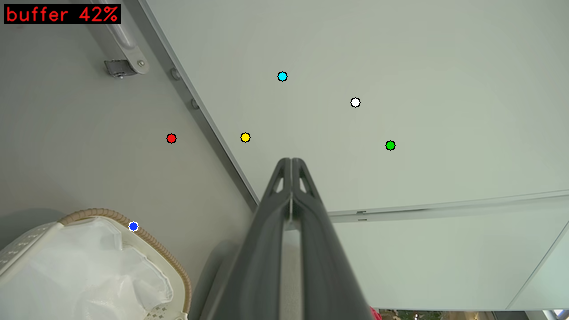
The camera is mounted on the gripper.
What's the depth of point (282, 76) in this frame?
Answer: 58.5 centimeters
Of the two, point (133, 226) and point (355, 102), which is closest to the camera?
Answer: point (133, 226)
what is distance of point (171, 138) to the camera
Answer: 64.6 centimeters
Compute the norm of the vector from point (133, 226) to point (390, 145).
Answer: 66.7 centimeters
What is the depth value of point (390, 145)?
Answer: 65.8 centimeters
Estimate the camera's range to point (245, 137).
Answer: 73.5 centimeters
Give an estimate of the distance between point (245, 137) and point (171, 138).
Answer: 22.4 centimeters
